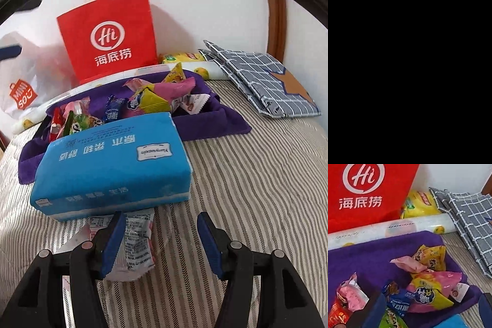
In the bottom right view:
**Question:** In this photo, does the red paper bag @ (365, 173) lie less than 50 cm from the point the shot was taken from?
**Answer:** yep

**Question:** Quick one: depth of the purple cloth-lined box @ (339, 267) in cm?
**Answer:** 33.0 cm

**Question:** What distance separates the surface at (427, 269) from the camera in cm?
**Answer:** 36.6 cm

